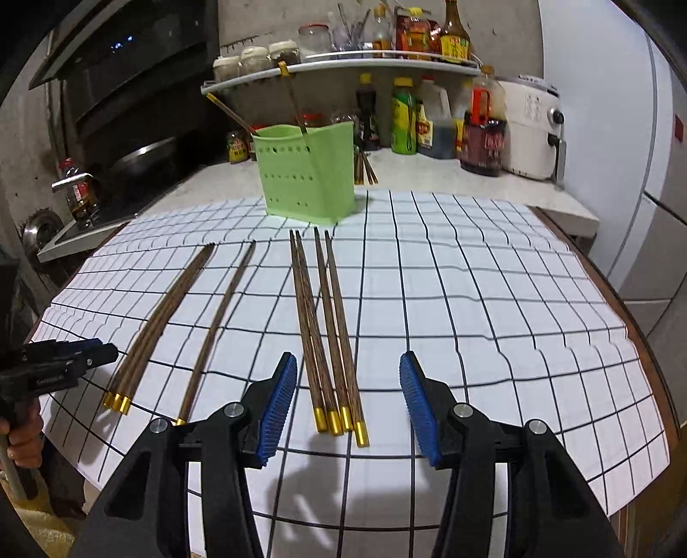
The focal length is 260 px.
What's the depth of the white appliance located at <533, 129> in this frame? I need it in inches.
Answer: 18.3 in.
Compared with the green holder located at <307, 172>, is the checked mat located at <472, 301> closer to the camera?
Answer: Yep.
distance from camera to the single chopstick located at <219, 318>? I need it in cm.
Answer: 23.1 cm.
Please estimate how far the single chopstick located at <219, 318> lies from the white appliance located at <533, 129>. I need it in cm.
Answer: 79.7 cm.
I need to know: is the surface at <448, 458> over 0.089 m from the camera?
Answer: Nope.
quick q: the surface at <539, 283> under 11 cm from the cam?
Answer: Nope.
